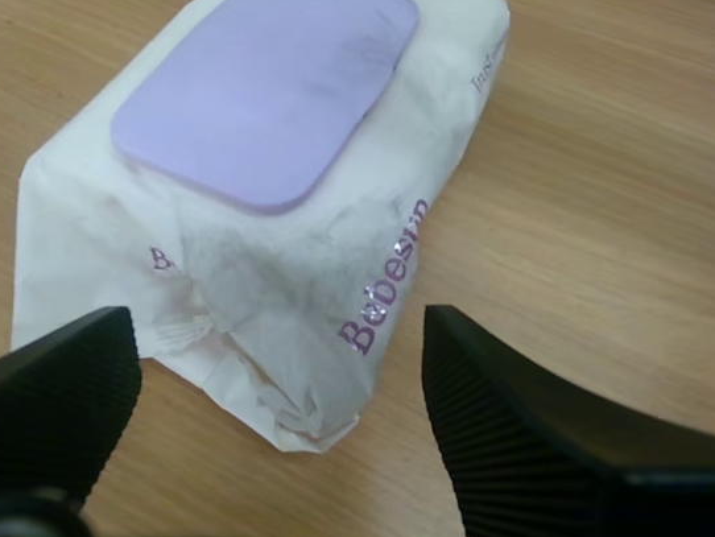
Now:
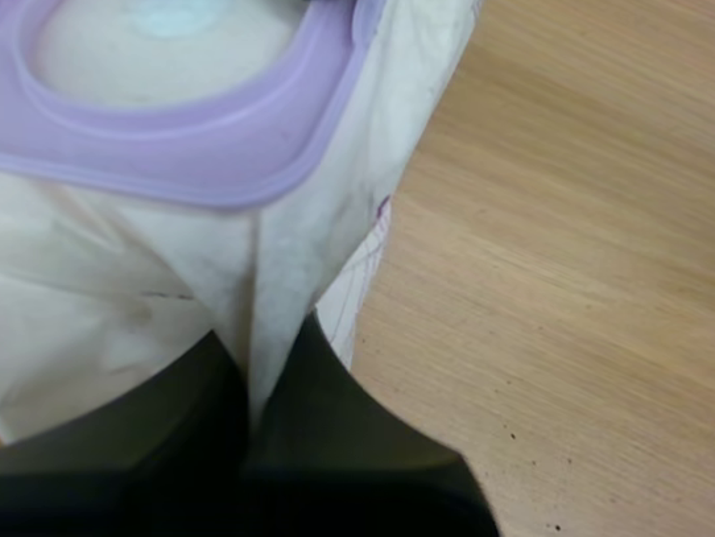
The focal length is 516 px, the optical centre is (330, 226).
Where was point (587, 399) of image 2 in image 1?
[574, 374]
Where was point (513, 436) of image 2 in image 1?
hidden
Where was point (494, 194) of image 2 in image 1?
[503, 216]
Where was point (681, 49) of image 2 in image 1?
[689, 97]
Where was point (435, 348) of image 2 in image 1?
hidden
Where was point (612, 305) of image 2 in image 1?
[603, 303]
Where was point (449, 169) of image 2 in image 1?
[466, 197]
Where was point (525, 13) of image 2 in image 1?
[541, 75]
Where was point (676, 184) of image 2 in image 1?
[673, 208]
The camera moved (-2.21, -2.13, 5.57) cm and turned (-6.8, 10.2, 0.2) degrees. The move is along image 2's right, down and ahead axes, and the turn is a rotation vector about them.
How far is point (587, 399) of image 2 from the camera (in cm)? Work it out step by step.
Match in image 1: (574, 374)
Lens distortion: small
Corrected for the turn = (574, 374) rotated by (6.8, -10.2, -0.2) degrees = (465, 302)
Disparity in x = 465 - 587 = -122 px
Pixels from centre = 465 - 330 = 135 px
Depth = (focal length * move right - pixels from centre * move ahead) / disparity = (516 * (-2.21) - 135 * 5.57) / (-122) = (-1140.36 - 751.95) / (-122) = -1892.31 / (-122) = 15.5 cm
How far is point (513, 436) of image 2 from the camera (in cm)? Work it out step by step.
Match in image 1: hidden, so can't triangulate
Depth ~ 14.6 cm
